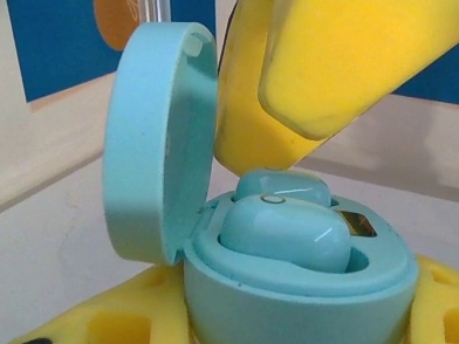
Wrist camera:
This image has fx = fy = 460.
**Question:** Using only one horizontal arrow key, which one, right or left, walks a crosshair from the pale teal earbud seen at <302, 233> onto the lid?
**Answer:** left

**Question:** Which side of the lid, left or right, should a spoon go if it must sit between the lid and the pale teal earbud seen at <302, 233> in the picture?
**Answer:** right

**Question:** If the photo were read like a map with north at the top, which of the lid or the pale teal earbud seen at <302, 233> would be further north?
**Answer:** the lid

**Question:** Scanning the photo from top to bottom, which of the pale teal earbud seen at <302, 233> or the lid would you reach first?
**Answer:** the lid

